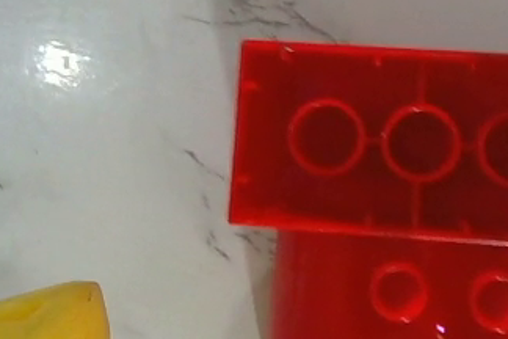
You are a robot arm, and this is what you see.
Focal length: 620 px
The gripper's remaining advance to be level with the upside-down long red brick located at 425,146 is 2.1 cm.
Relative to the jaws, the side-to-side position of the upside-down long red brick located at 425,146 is 1.7 cm to the right.
